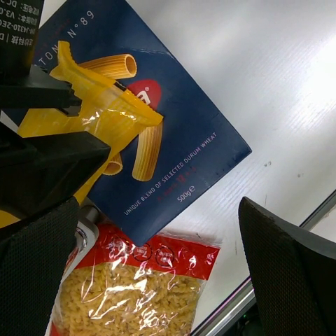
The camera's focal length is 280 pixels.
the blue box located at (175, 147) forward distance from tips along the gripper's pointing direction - 83 mm.
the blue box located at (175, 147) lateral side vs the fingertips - Right.
